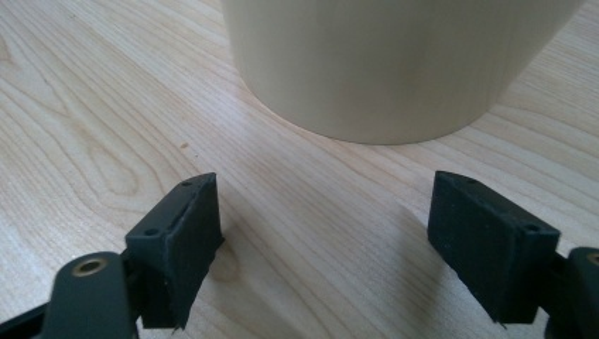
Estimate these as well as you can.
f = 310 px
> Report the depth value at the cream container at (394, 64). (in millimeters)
The depth is 88 millimeters.
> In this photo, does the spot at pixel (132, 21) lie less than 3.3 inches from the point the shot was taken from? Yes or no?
No.
